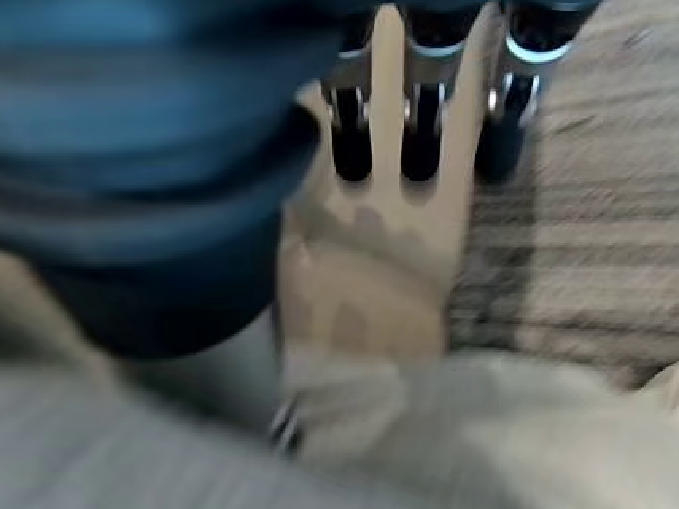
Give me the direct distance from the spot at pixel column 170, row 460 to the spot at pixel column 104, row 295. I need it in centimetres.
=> 3.3
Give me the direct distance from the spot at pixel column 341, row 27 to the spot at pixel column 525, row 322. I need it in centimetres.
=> 33.1
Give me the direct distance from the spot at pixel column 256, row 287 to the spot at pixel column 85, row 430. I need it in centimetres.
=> 4.0
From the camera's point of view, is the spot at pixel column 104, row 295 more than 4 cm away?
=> Yes
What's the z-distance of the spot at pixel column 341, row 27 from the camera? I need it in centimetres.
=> 8.2
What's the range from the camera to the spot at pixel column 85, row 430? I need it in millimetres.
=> 87
